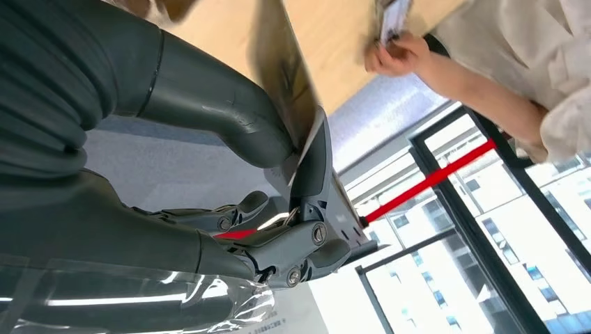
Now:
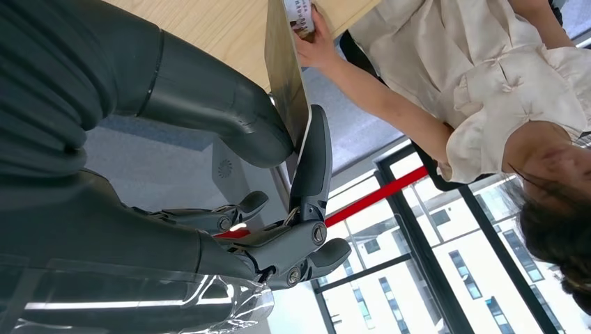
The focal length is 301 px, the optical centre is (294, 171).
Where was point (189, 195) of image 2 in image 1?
[230, 191]
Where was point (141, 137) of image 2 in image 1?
[185, 142]
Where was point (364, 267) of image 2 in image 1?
[406, 245]
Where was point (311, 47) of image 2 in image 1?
[405, 43]
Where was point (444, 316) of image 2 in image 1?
[496, 287]
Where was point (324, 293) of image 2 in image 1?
[367, 274]
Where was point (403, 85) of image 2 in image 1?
[477, 64]
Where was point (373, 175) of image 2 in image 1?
[408, 152]
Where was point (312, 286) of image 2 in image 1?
[355, 268]
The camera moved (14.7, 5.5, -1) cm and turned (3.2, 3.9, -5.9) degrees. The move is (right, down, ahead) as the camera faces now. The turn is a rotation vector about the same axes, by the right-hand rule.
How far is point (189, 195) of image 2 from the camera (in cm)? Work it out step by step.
Match in image 1: (230, 191)
Lens distortion: small
Without the rotation = (230, 191) rotated by (-3.2, -3.9, 5.9) degrees = (205, 201)
Shift in x = 205 - 189 = 16 px
Pixels from centre = 205 - 294 = -89 px
Depth = (focal length × move right - pixels from centre × move ahead) / shift = (301 × 14.7 - (-89) × (-1)) / 16 = (4424.7 - 89) / 16 = 4335.7 / 16 = 271.0 cm
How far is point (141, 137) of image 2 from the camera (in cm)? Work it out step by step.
Match in image 1: (185, 142)
Lens distortion: small
Without the rotation = (185, 142) rotated by (-3.2, -3.9, 5.9) degrees = (165, 146)
Shift in x = 165 - 141 = 24 px
Pixels from centre = 165 - 294 = -129 px
Depth = (focal length × move right - pixels from centre × move ahead) / shift = (301 × 14.7 - (-129) × (-1)) / 24 = (4424.7 - 129) / 24 = 4295.7 / 24 = 179.0 cm
